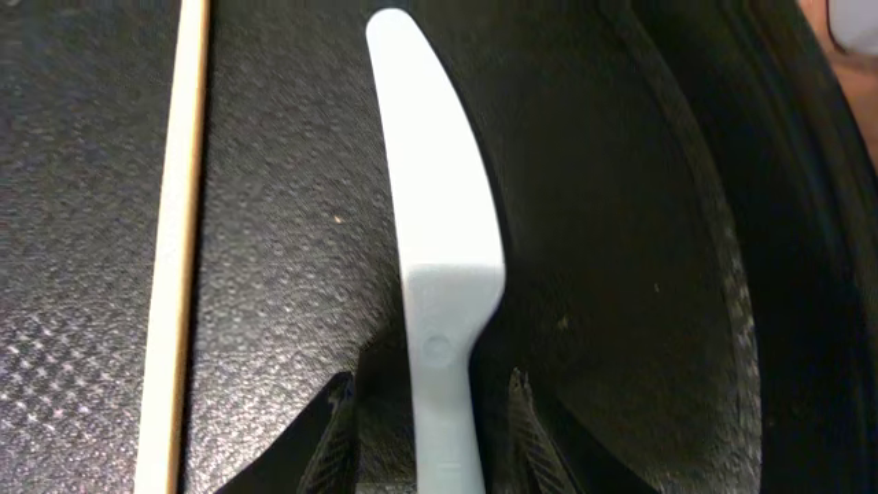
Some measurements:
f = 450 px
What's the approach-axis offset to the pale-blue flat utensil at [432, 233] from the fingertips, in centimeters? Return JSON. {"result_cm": 1.9}
